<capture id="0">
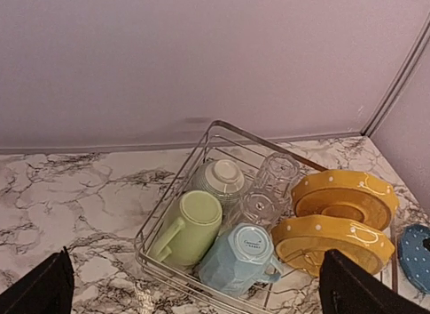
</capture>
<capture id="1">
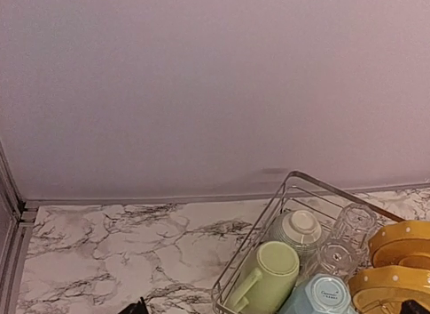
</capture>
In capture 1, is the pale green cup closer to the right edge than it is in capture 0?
Yes

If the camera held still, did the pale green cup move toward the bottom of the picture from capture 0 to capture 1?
Yes

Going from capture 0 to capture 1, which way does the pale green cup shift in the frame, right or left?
Right

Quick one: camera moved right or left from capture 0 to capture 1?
Left

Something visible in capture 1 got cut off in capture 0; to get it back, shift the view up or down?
Up

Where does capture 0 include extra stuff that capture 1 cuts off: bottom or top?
Bottom

